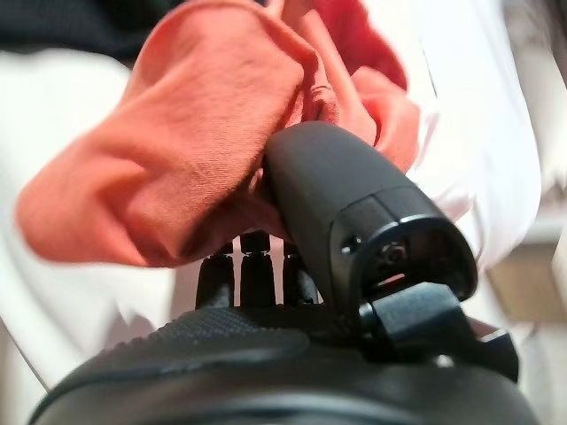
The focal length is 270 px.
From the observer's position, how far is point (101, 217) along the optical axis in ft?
0.314

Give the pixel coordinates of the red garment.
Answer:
(178,150)

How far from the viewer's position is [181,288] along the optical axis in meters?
0.287

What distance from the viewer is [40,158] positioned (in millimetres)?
271

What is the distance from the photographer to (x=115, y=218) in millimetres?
96

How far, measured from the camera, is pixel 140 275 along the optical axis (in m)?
0.282
